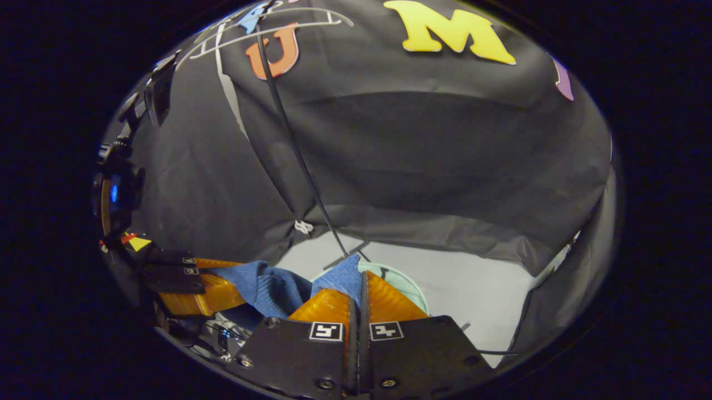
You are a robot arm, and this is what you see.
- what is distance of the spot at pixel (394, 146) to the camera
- The spot at pixel (394, 146) sits about 56.1 cm away.
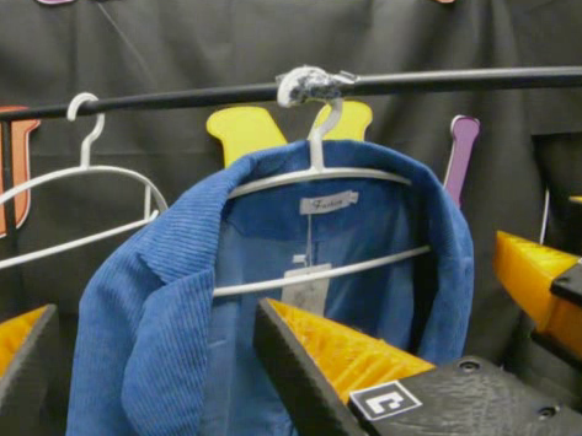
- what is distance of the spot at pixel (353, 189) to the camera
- The spot at pixel (353, 189) sits about 31.7 cm away.
